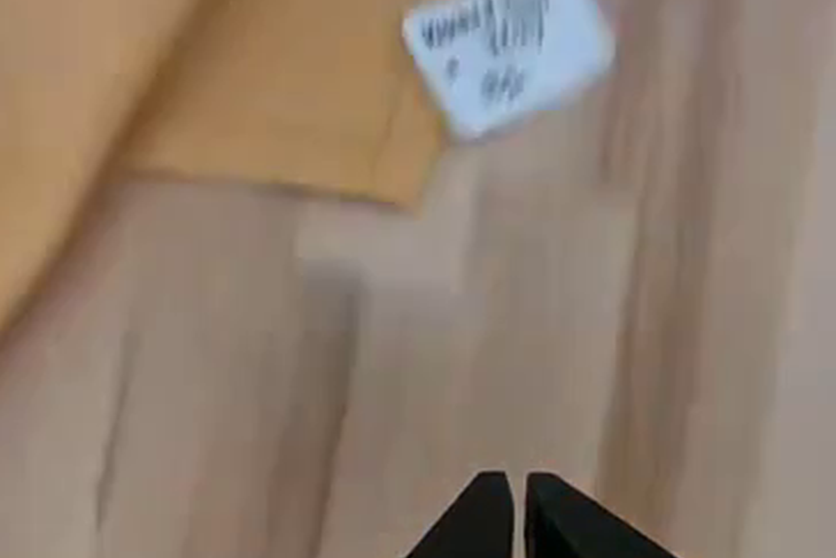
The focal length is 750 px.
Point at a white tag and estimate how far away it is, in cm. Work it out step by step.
Pixel: (513, 44)
Edge pixels: (428, 86), (599, 1)
Size in the image = sqrt((599 - 428)^2 + (86 - 1)^2) = 191 px
Physical size: about 5.0 cm
Depth = focal length * physical size / size in the image = 750 * 5.0 / 191 = 19.6 cm
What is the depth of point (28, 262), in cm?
18.2
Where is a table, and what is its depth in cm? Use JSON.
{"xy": [818, 308], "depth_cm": 20.0}
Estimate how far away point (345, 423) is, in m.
0.195
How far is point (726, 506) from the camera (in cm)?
20.2
